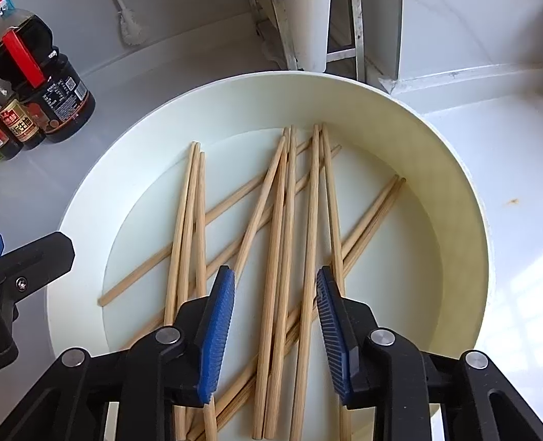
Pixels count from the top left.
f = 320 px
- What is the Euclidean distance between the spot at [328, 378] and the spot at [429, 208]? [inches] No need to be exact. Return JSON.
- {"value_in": 5}
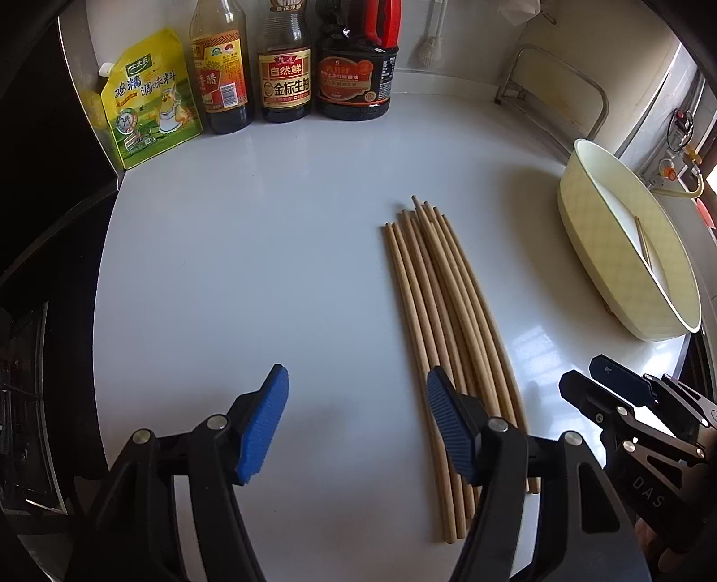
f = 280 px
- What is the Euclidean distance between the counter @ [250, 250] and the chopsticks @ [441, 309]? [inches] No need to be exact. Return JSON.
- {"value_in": 6}
